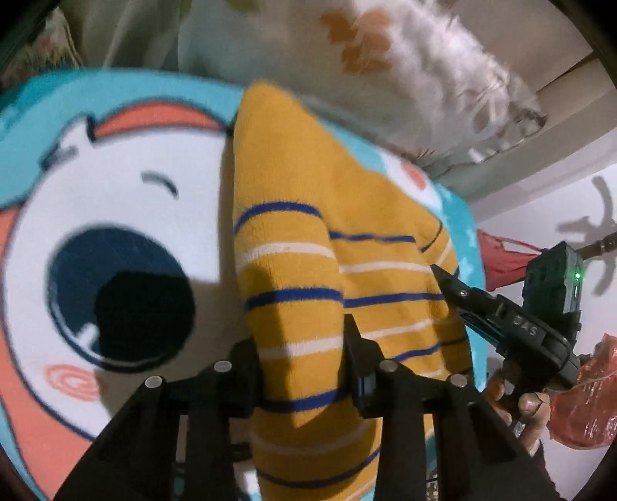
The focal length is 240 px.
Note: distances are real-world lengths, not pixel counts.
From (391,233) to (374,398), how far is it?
12.4 centimetres

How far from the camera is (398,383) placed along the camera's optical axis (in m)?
0.07

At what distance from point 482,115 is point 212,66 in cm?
31.9

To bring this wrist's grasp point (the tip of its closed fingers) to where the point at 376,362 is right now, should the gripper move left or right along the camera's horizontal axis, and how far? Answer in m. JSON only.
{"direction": "right", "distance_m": 0.028}

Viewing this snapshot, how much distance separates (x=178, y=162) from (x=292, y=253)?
116 millimetres

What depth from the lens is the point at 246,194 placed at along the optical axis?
116 mm

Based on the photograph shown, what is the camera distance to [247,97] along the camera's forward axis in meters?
0.14

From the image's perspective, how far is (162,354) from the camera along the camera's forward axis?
0.11 metres

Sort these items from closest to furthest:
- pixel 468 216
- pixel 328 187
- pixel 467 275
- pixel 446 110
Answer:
1. pixel 328 187
2. pixel 446 110
3. pixel 467 275
4. pixel 468 216

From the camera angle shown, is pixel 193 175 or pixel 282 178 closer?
pixel 282 178

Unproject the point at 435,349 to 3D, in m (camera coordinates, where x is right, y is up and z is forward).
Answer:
(0.103, -0.074, 0.158)

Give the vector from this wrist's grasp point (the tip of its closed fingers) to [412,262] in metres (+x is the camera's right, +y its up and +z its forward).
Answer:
(0.079, 0.031, 0.034)

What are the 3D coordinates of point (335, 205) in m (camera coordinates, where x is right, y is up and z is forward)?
(0.019, 0.033, 0.151)

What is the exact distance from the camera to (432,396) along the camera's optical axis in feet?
0.21

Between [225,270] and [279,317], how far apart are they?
6.9cm

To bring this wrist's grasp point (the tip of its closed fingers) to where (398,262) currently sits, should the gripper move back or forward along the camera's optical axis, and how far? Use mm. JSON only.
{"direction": "forward", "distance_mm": 27}

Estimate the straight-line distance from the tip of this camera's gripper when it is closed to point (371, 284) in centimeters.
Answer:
4.7

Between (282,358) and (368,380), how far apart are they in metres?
0.03

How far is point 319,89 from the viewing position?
191 millimetres

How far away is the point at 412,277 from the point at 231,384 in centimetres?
13.9

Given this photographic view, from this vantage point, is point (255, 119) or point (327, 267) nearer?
point (327, 267)

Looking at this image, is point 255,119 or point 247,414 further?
point 255,119

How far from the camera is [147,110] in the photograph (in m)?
0.14

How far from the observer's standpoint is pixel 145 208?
4.94 inches

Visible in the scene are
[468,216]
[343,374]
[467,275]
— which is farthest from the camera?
[468,216]

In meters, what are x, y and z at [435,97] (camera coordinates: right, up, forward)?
(0.139, 0.170, 0.183)

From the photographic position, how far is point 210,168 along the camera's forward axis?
15.7cm
